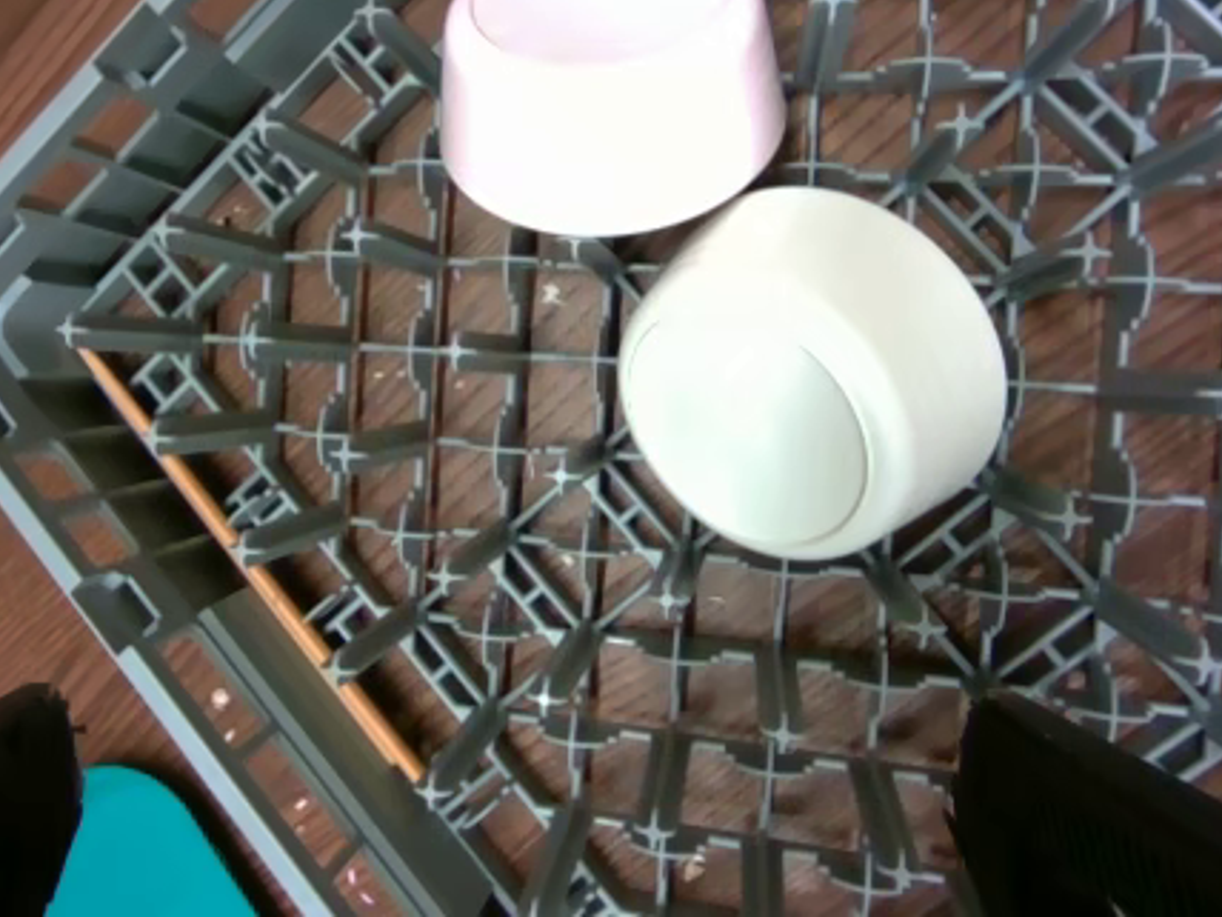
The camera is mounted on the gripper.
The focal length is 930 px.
Checking the pink bowl at pixel (615, 87) against the dish rack, the farther from the camera turns out to be the dish rack.
By my estimate, the white bowl at pixel (812, 358) is 0.248 meters from the camera.
Edge to edge, the white bowl at pixel (812, 358) spans 0.104 meters.
From the lens, the thin wooden stick is about 0.385 meters away.
